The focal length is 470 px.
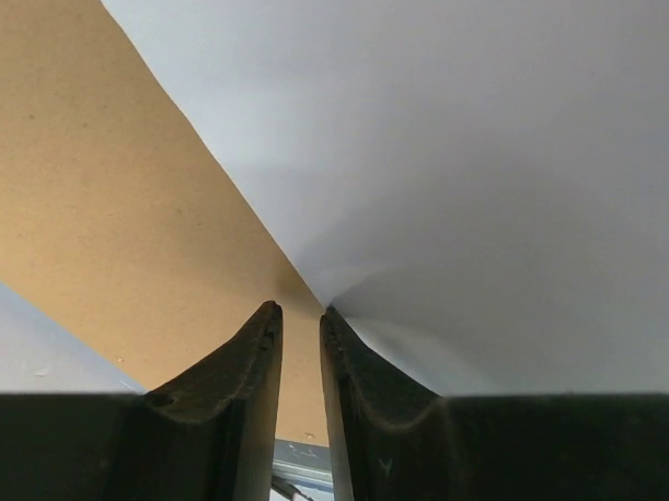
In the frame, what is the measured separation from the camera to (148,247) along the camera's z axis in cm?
15.0

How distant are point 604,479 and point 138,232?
13.9cm

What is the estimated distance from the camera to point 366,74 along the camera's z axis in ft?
0.280

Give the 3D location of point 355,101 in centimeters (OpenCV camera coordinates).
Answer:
(0.4, -2.8, 9.0)

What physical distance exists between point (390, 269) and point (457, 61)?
0.058 meters

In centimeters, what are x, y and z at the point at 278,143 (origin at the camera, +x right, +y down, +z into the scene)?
(-1.2, -2.3, 10.2)

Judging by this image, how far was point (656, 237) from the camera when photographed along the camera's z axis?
95 mm

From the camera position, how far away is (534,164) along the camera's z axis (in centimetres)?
9.1

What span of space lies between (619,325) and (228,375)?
0.309ft

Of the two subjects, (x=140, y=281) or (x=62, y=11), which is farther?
(x=140, y=281)

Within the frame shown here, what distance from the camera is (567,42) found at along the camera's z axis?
7.4 cm

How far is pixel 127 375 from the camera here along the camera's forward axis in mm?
266

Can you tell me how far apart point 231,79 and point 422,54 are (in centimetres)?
3.6

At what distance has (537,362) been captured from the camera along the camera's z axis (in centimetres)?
14.0

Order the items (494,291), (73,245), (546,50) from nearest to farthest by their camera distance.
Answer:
(546,50) → (494,291) → (73,245)

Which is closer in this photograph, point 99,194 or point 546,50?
point 546,50

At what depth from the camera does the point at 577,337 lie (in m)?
0.125

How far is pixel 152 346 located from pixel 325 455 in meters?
0.144

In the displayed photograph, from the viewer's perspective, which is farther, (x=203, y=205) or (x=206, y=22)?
(x=203, y=205)

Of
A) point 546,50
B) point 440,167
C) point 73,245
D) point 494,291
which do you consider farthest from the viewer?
point 73,245

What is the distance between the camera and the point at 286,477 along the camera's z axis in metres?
0.407

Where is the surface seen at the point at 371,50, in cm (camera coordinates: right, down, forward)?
(0.6, -3.4, 8.2)
